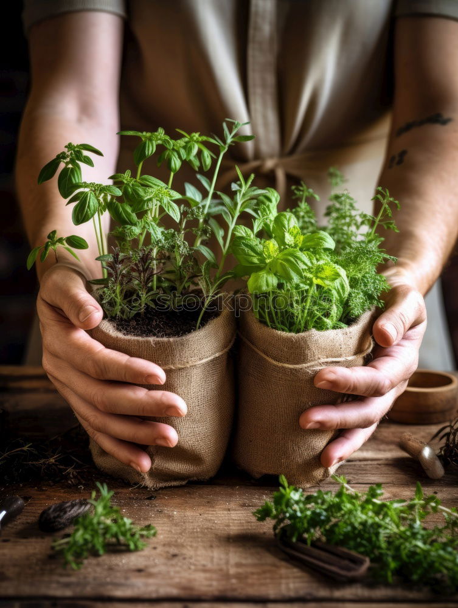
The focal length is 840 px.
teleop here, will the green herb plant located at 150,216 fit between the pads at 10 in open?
Yes

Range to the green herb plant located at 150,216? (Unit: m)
0.811 m

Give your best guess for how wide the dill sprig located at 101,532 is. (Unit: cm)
5.6 cm

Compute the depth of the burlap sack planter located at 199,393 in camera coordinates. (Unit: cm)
78.5 cm

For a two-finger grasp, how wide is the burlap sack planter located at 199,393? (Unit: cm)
14.5 cm

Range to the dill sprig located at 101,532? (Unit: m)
0.694 m

